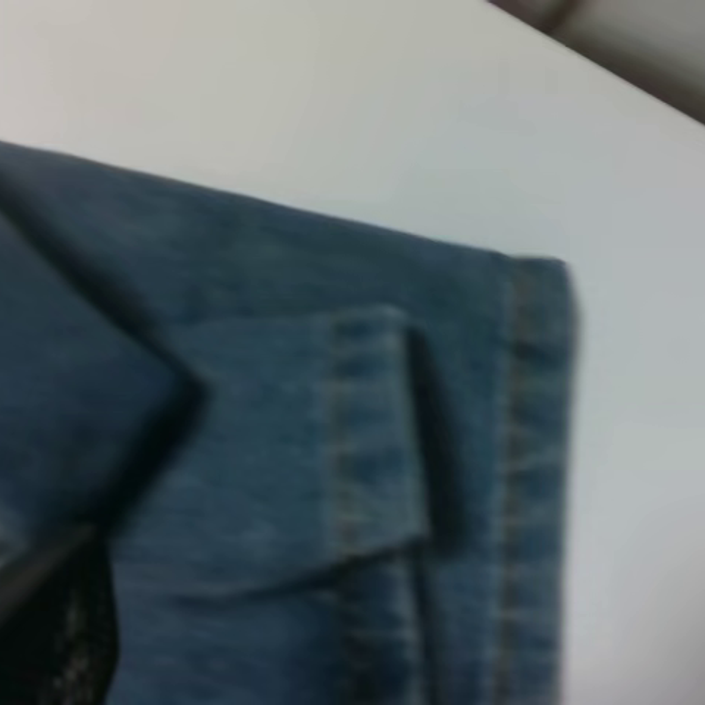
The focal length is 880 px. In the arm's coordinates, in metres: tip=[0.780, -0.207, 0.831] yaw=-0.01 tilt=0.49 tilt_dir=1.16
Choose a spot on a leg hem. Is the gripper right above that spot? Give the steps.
Leg hem: pixel (375, 478)
Going straight down, the gripper lands at: (369, 512)
Error right in the image ≈ 0.002 m
Error up in the image ≈ 0.008 m
Image right, in the arm's axes = (cos(yaw), sin(yaw)) = (cos(-0.01), sin(-0.01)) = (1.000, -0.010)
Image up, in the arm's axes = (-sin(yaw), cos(yaw)) = (0.010, 1.000)
Move = error right · image right + error up · image up = 0.002 · (1.000, -0.010) + 0.008 · (0.010, 1.000) = (0.002, 0.008) m
Goal = tip + move = (0.780, -0.207) + (0.002, 0.008) = (0.782, -0.199) m
Distance to move = √(0.002² + 0.008²) = 0.008 m
Lined up (within 0.02 m)? 0.008 < 0.02, so yes
